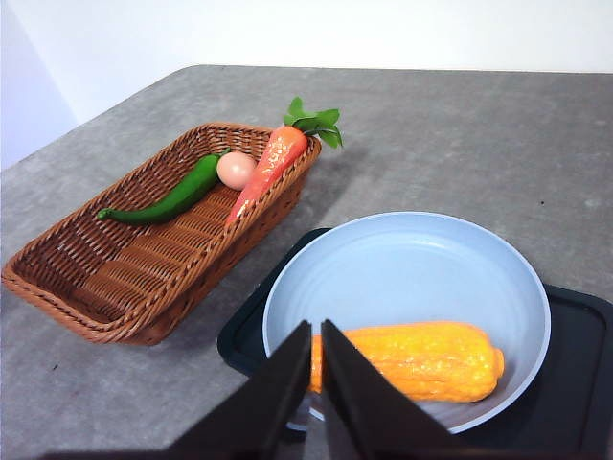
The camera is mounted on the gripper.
| proximity winner the corn at (x=419, y=360) vs the light-blue plate at (x=402, y=260) | The corn |
| the spot at pixel (x=73, y=366) camera depth | 369 mm |
| further back: the spot at pixel (x=78, y=338) or the spot at pixel (x=185, y=71) | The spot at pixel (x=185, y=71) |
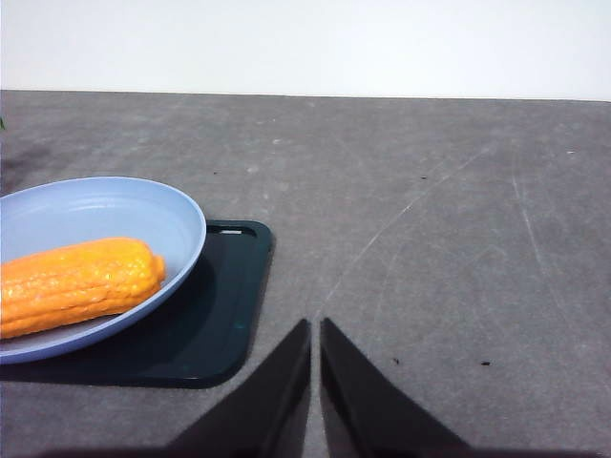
| proximity winner the spot at pixel (x=272, y=108) vs the corn at (x=75, y=285) | The corn at (x=75, y=285) |
| the spot at pixel (x=511, y=422) camera depth | 225 mm |
| further back: the spot at pixel (x=548, y=411) or the spot at pixel (x=233, y=182) | The spot at pixel (x=233, y=182) |
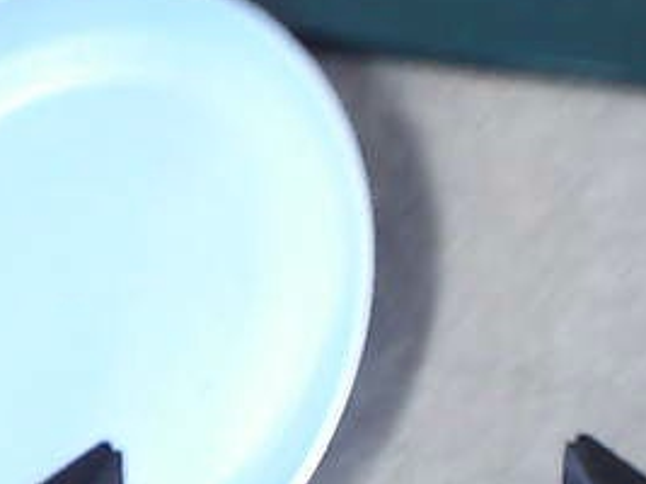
| the spot at pixel (x=76, y=231) camera depth | 331 mm |
